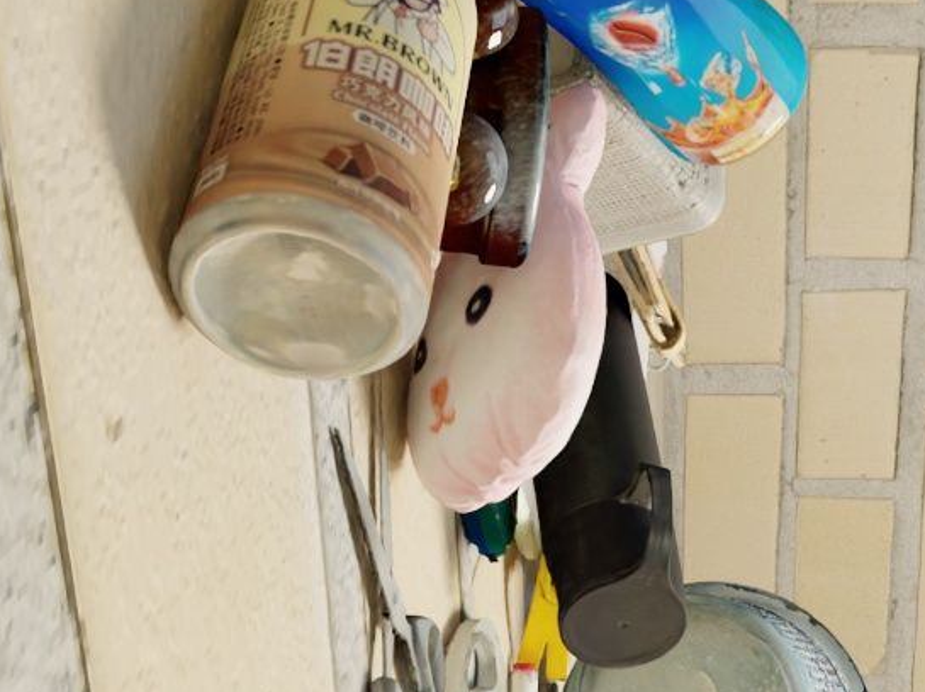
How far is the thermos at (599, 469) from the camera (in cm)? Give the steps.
Edge pixels: (609, 274), (661, 655)
Real span across the view ≈ 19.3 cm
Span in pixels = √((661 - 609)² + (655 - 274)²) = 385 px
Focal length ≈ 1560 px
Depth = focal length × real span / span in pixels = 1560 × 19.3 / 385 = 78.2 cm
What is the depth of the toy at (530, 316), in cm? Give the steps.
Edge pixels: (573, 86), (470, 511)
Real span across the view ≈ 16.2 cm
Span in pixels = √((573 - 470)² + (511 - 86)²) = 437 px
Depth = focal length × real span / span in pixels = 1560 × 16.2 / 437 = 57.8 cm
